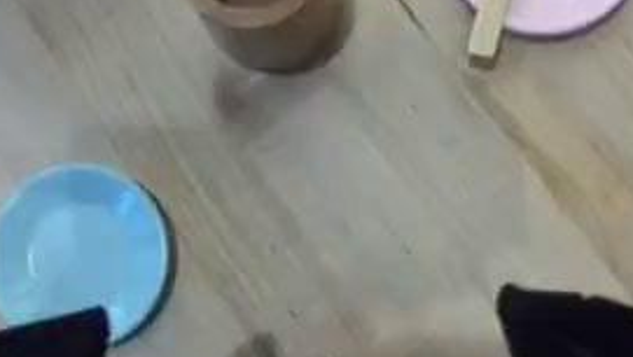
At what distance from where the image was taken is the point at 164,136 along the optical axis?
1.209 feet

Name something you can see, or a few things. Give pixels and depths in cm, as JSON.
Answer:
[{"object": "light blue plate", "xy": [78, 246], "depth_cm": 36.1}]

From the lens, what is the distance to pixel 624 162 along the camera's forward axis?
1.145 feet

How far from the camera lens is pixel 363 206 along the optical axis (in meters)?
0.36

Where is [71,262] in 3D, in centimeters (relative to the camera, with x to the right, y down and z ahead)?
(-10.5, 3.6, 36.1)

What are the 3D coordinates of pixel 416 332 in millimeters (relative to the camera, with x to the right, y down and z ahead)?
(41, 63, 346)

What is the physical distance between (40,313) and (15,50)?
11.8cm

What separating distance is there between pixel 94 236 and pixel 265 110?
0.09 metres

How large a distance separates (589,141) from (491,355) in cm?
9.6

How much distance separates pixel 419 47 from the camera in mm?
364

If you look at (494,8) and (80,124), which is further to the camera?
(80,124)

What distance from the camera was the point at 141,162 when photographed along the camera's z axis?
368mm

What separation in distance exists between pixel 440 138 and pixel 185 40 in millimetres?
118

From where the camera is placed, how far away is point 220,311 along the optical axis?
355 millimetres

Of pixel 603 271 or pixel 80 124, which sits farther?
pixel 80 124

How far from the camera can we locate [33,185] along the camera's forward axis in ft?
1.19

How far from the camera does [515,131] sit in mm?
355
